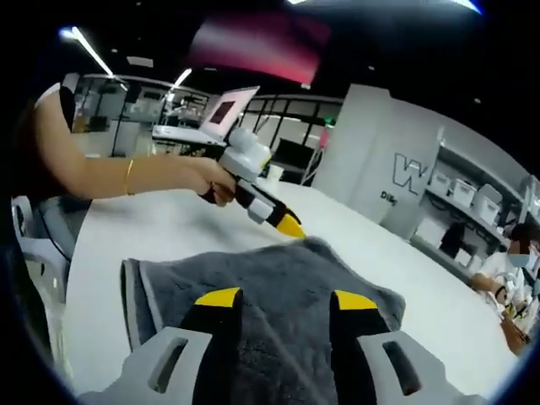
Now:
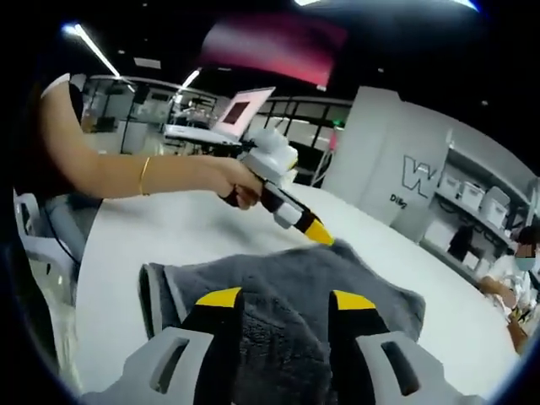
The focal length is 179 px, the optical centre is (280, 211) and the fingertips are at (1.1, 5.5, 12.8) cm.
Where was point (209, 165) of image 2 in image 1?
[187, 165]
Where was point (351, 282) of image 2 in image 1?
[326, 279]
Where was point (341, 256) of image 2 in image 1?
[317, 254]
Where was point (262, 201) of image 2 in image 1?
[237, 197]
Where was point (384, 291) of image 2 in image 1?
[361, 289]
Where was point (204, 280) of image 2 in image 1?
[177, 275]
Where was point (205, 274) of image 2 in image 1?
[179, 270]
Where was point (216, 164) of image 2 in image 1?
[193, 163]
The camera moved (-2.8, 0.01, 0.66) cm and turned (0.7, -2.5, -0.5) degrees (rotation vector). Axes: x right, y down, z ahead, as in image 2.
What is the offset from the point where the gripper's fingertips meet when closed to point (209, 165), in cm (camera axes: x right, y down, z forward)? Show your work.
In image 1: (187, 165)
Lens distortion: too large to triangulate
Depth ≈ 23.9 cm
Right of the camera ≈ -10.3 cm
Down from the camera ≈ -6.6 cm
Offset = (right, down, depth) - fingertips = (-10.3, -6.6, 23.9) - (1.1, 5.5, 12.8) = (-11.4, -12.1, 11.1) cm
Between the fingers? no
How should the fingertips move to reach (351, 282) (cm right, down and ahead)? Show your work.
In image 1: (326, 279)
Lens distortion: too large to triangulate
Depth ≈ 24.1 cm
Right of the camera ≈ 10.7 cm
Down from the camera ≈ 10.8 cm
Offset = (right, down, depth) - fingertips = (10.7, 10.8, 24.1) - (1.1, 5.5, 12.8) = (9.6, 5.3, 11.3) cm
Between the fingers? no
